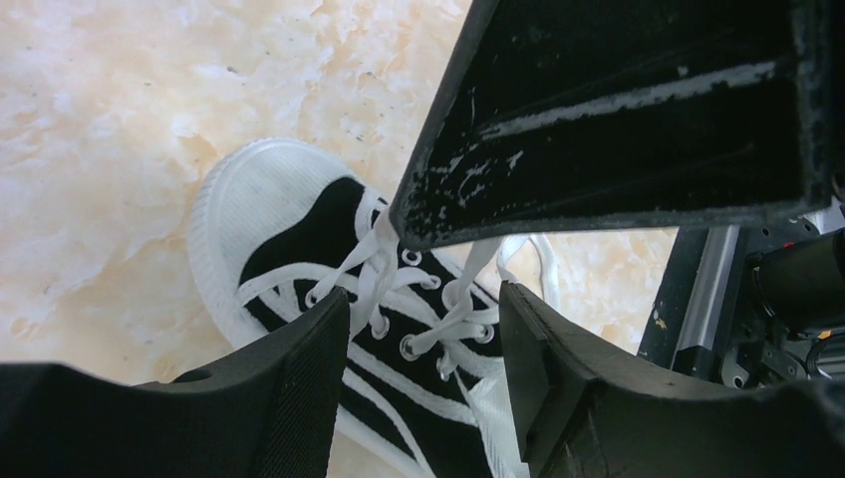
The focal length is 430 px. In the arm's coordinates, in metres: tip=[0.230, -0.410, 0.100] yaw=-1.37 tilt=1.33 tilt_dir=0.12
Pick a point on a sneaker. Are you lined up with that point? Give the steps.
Sneaker: at (291, 236)
Where the gripper would land if lowered straight down: (429, 294)
Gap right in the image ≈ -0.049 m
Gap up in the image ≈ 0.034 m
Image right, in the arm's axes = (cos(yaw), sin(yaw)) = (cos(-1.37), sin(-1.37)) = (0.199, -0.980)
Image up, in the arm's axes = (-sin(yaw), cos(yaw)) = (0.980, 0.199)
Move = gap right · image right + gap up · image up = -0.049 · (0.199, -0.980) + 0.034 · (0.980, 0.199) = (0.024, 0.055) m
New position = tip + move = (0.230, -0.410) + (0.024, 0.055) = (0.254, -0.355) m
Length of the move = √(0.024² + 0.055²) = 0.060 m
Lined up (within 0.02 m)? 0.060 ≥ 0.02, so no
